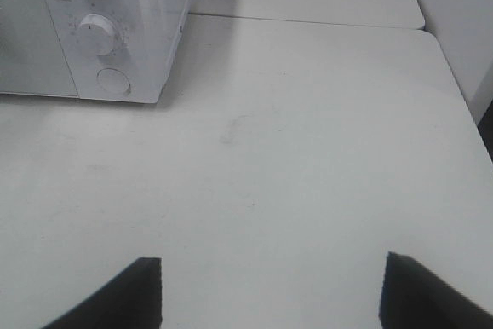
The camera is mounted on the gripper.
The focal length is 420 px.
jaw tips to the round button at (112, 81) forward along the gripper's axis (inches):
15.8
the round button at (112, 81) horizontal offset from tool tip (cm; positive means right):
-17.6
